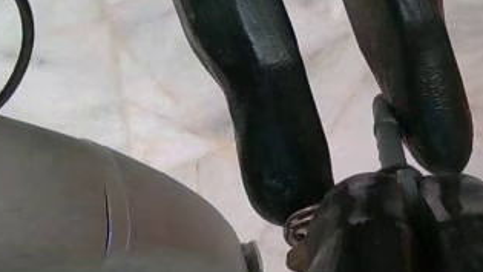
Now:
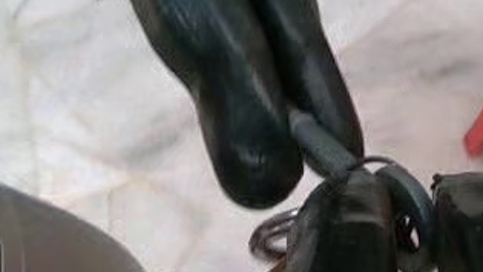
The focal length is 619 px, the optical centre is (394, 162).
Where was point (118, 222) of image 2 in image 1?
[207, 190]
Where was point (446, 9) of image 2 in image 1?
out of view
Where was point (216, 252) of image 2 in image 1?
hidden
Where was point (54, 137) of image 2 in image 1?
[144, 109]
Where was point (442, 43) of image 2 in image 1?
out of view
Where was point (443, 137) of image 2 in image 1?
out of view
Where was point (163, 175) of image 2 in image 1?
hidden
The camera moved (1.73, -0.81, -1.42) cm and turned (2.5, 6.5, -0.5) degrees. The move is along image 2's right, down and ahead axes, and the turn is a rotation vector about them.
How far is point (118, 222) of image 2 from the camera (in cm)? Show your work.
Match in image 1: (207, 190)
Lens distortion: small
Without the rotation = (207, 190) rotated by (-2.5, -6.5, 0.5) degrees = (126, 217)
Shift in x = 126 - 118 = 8 px, too small to triangulate
Estimated depth ≈ 91.9 cm
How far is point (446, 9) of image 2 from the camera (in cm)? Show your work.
Match in image 1: out of view, so can't triangulate
Estimated depth ≈ 118.5 cm
